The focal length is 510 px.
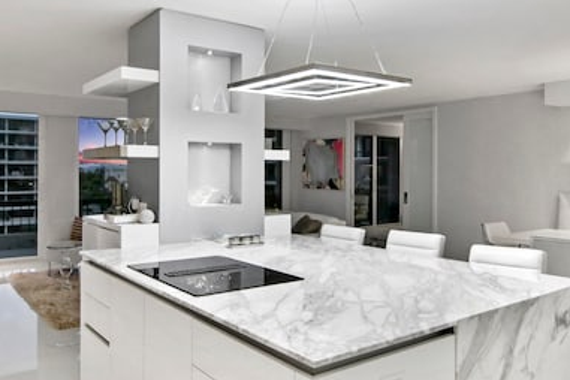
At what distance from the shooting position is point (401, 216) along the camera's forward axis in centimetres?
845

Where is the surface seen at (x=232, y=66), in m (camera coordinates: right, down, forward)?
(-0.39, -0.92, 3.72)

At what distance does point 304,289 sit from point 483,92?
5.44m

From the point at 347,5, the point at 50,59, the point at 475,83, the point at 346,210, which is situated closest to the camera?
the point at 347,5

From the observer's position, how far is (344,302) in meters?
1.92

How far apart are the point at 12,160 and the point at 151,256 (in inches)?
211

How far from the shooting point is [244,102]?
12.0ft

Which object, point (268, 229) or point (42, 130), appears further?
point (42, 130)

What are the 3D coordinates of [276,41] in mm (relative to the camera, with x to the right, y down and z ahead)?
(-75, -1215, 4061)

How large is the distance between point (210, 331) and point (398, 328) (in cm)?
63

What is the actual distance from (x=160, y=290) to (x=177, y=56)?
1.82m

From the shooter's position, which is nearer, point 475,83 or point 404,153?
point 475,83

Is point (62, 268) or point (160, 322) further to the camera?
point (62, 268)

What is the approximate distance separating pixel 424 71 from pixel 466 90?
1512mm

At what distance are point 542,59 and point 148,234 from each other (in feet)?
12.8

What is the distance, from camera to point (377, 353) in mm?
1541

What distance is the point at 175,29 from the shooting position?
3.28 meters

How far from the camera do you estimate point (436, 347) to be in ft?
5.51

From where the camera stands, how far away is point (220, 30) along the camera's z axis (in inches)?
138

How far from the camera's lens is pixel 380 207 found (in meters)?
9.15

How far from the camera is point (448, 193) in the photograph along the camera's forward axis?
7.55 metres

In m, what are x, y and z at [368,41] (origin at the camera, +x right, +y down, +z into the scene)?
(0.68, -1.21, 4.08)

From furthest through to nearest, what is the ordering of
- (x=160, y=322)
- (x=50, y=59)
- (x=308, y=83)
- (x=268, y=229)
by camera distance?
1. (x=50, y=59)
2. (x=268, y=229)
3. (x=308, y=83)
4. (x=160, y=322)
